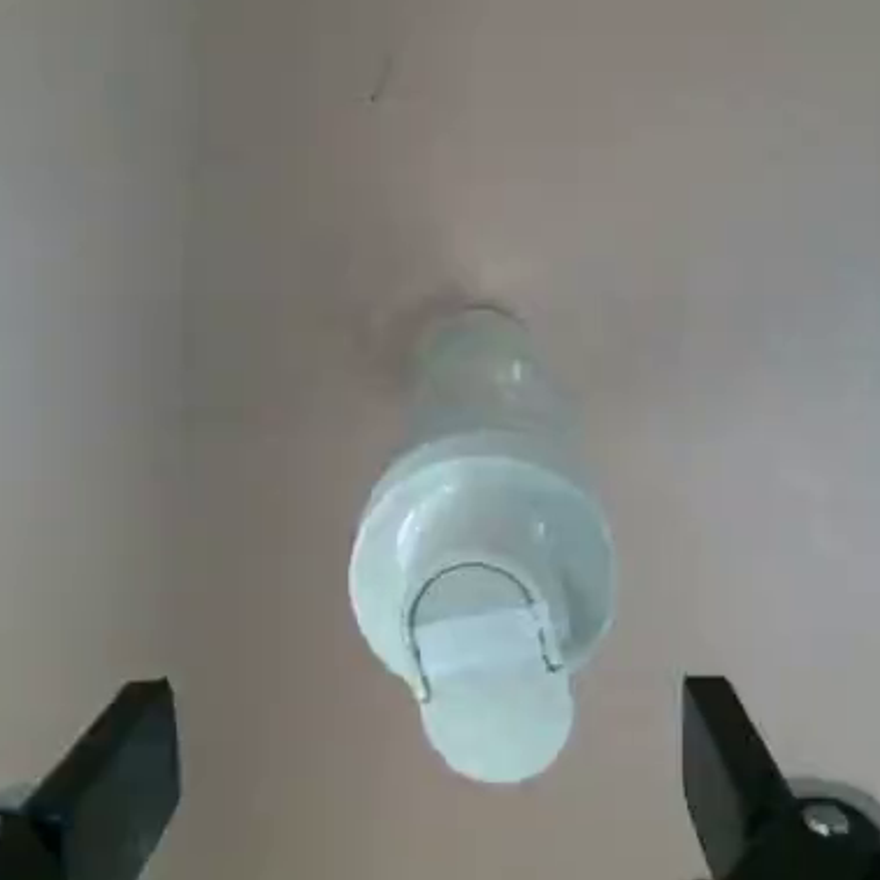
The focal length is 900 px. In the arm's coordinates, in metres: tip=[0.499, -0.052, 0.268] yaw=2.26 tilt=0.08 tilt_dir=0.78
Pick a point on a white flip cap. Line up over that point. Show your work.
White flip cap: at (484, 607)
Spot straight below the gripper: (440, 652)
Error right in the picture ≈ 0.009 m
Error up in the picture ≈ 0.008 m
Picture right, in the arm's axes = (cos(yaw), sin(yaw)) = (cos(2.26), sin(2.26)) = (-0.636, 0.772)
Picture up, in the arm's axes = (-sin(yaw), cos(yaw)) = (-0.772, -0.636)
Move = error right × picture right + error up × picture up = 0.009 × (-0.636, 0.772) + 0.008 × (-0.772, -0.636) = (-0.012, 0.002) m
New position = tip + move = (0.499, -0.052) + (-0.012, 0.002) = (0.487, -0.050) m
Length of the move = √((-0.012)² + 0.002²) = 0.012 m
Lined up already (within 0.02 m)? 0.012 < 0.02, so yes
